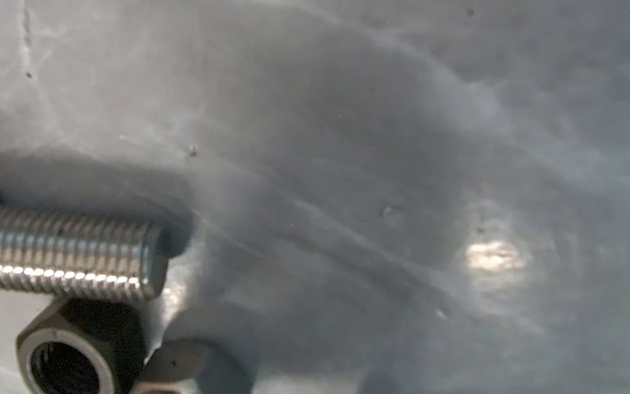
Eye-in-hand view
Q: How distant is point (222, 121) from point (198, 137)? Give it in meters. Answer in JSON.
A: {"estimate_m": 0.006}
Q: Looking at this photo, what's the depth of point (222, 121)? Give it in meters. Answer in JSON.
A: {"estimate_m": 0.083}
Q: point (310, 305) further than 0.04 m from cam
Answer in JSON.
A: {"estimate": true}
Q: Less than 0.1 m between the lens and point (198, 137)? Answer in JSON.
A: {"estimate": true}
